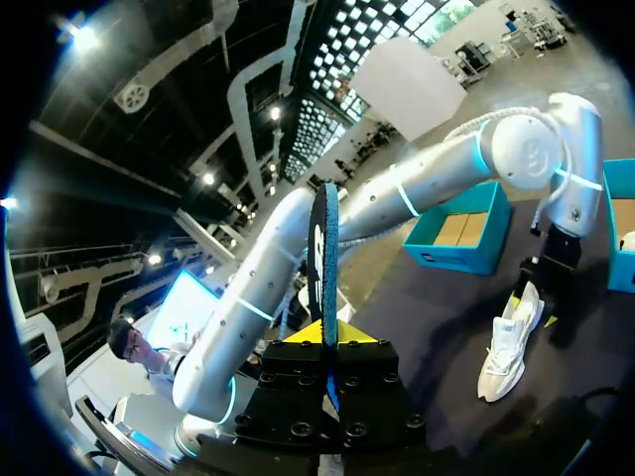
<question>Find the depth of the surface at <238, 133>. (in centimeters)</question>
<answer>roughly 550.2 centimeters</answer>
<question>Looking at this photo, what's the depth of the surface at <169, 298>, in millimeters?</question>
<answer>roughly 1568 millimeters</answer>
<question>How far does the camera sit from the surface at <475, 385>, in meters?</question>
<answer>roughly 0.330 meters</answer>
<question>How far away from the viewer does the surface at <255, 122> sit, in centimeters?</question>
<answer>roughly 585.6 centimeters</answer>
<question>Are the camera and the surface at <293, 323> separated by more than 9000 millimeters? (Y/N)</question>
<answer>N</answer>
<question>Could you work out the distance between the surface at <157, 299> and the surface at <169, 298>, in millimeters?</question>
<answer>roughly 6341 millimeters</answer>
